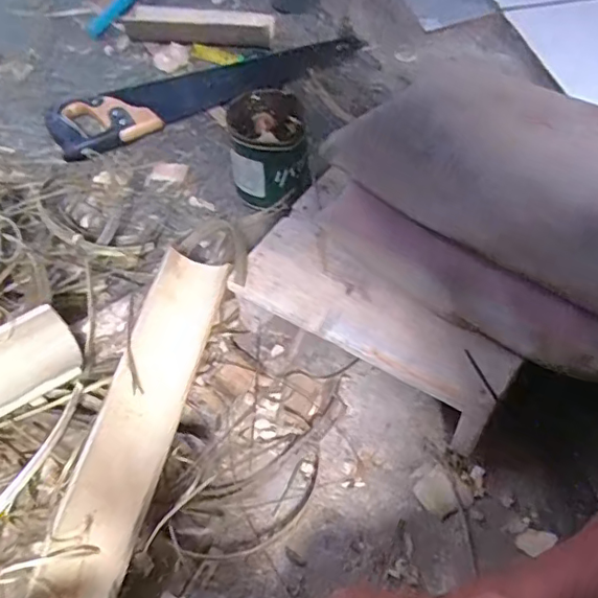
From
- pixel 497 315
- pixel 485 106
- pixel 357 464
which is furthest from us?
pixel 485 106

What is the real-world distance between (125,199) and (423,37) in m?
0.509

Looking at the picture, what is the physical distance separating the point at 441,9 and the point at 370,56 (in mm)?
180

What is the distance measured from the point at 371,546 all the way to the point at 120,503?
22.6 cm

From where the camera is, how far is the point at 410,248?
52.8cm

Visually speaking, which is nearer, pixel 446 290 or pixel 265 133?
pixel 446 290

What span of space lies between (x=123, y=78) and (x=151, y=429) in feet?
1.883

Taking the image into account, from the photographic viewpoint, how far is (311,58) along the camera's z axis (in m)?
0.839

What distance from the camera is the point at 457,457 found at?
1.816 ft

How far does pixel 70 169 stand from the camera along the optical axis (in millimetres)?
760

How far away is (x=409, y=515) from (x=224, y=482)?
0.565 feet

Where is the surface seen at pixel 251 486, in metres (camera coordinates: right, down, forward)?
(-0.045, 0.176, 0.548)

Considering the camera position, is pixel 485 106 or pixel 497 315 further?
pixel 485 106

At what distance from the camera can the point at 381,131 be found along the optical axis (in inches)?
23.29

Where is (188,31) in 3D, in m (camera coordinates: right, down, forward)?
(-0.170, -0.412, 0.904)

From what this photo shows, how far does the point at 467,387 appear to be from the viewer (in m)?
0.496

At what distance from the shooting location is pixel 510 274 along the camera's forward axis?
500mm

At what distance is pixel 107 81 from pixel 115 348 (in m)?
0.481

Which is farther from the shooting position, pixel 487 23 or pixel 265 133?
pixel 487 23

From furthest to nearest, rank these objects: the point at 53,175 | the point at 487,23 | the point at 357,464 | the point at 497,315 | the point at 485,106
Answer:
the point at 487,23
the point at 53,175
the point at 485,106
the point at 357,464
the point at 497,315

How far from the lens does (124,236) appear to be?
2.325 ft

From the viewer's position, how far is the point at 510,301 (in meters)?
0.503

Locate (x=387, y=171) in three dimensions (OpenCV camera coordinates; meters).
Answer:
(0.084, -0.121, 0.558)
